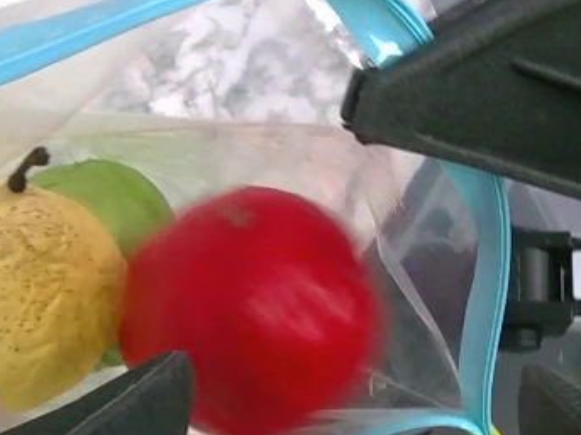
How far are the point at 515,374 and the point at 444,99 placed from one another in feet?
1.911

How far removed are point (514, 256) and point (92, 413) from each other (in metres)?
0.389

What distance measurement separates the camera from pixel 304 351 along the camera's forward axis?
0.189 meters

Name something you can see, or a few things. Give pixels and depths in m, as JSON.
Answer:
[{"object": "red fruit", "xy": [244, 313], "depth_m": 0.189}]

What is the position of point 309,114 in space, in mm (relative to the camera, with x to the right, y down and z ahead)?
(16, -77, 519)

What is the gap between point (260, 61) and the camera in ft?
1.623

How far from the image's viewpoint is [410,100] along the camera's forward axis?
0.451ft

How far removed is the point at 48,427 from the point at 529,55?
0.378 feet

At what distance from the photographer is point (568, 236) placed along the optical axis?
444 mm

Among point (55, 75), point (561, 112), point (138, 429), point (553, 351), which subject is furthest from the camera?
point (553, 351)

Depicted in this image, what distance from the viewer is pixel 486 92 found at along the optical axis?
14.1 centimetres

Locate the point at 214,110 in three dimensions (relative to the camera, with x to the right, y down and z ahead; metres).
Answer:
(-0.048, -0.069, 0.457)

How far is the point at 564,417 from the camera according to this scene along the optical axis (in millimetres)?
102

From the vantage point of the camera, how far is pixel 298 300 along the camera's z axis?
191 millimetres

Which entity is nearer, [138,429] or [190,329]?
[138,429]

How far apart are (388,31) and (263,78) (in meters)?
0.361

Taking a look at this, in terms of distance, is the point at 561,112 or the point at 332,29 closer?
the point at 561,112

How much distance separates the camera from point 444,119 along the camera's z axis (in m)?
0.141
